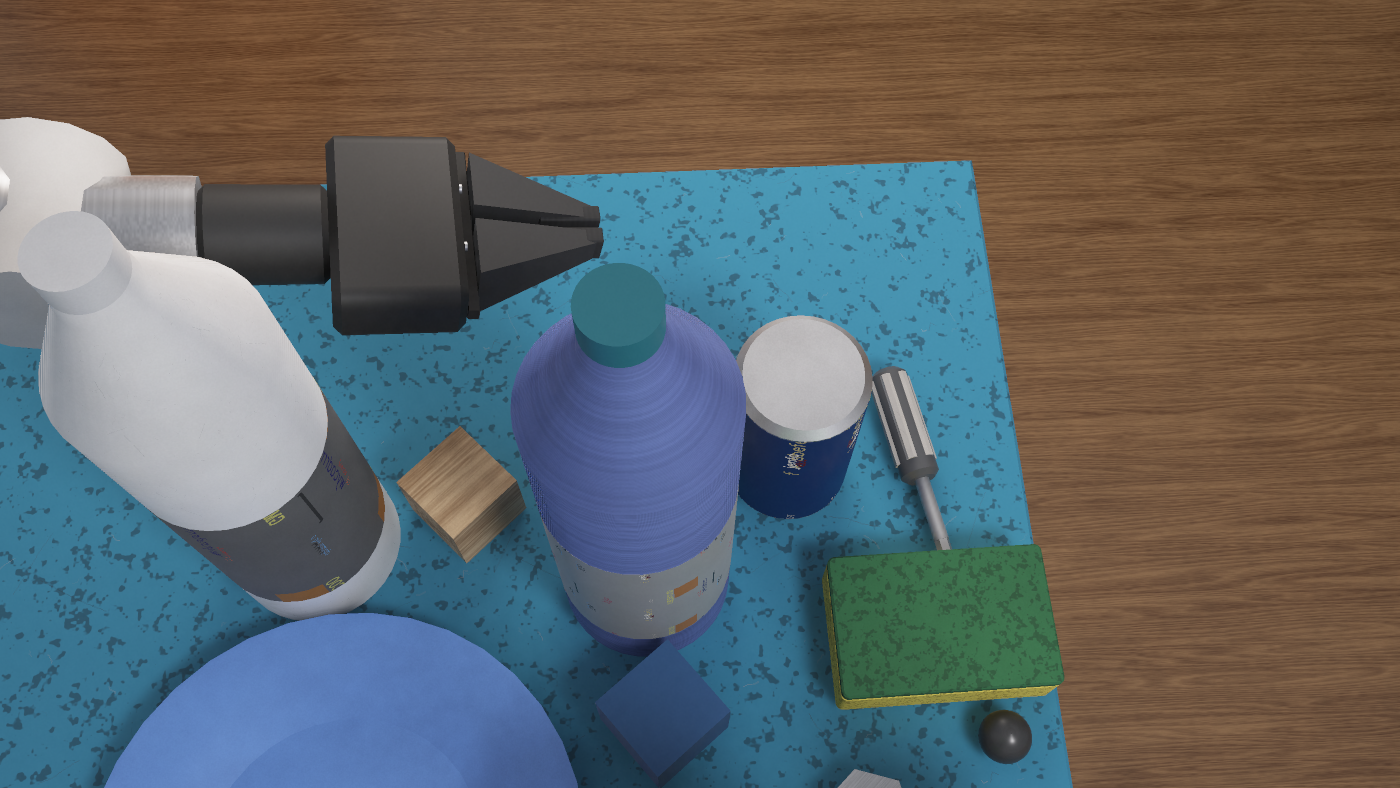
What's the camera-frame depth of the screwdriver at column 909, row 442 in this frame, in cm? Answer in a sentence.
It's 69.9 centimeters away.

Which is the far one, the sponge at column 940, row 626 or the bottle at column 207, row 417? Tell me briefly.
The sponge, I'd say.

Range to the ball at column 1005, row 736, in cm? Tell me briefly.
63.3 centimeters, roughly.

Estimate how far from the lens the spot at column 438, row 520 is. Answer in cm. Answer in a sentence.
It's about 65.7 centimeters away.

